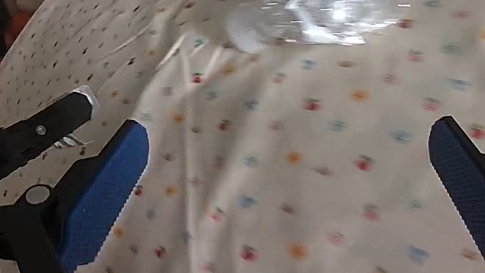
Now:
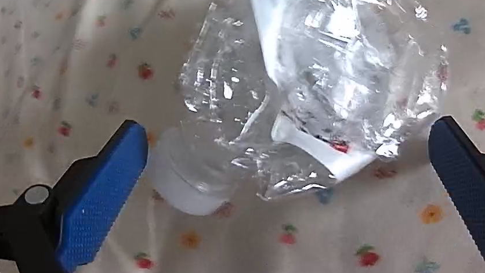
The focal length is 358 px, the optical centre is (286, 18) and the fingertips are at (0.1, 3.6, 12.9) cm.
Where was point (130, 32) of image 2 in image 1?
out of view
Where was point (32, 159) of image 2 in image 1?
[160, 18]
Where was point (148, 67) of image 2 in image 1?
out of view
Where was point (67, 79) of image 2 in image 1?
out of view
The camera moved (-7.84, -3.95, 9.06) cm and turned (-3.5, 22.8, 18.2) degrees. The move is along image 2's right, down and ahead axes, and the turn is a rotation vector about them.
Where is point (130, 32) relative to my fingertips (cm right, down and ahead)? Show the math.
Same point in image 1: out of view, so can't triangulate
Estimated depth ≈ 17.6 cm
Right of the camera ≈ -8.2 cm
Down from the camera ≈ 0.8 cm
Offset = (right, down, depth) − fingertips = (-8.2, 0.8, 17.6) − (0.1, 3.6, 12.9) = (-8.3, -2.8, 4.7) cm
Would the fingertips close on that exact spot? no
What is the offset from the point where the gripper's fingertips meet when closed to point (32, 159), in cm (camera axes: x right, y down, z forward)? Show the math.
Same point in image 1: (160, 18)
Lens distortion: too large to triangulate
Estimated depth ≈ 14.9 cm
Right of the camera ≈ -14.0 cm
Down from the camera ≈ 7.8 cm
Offset = (right, down, depth) − fingertips = (-14.0, 7.8, 14.9) − (0.1, 3.6, 12.9) = (-14.1, 4.2, 2.0) cm
Would the fingertips close on that exact spot? no
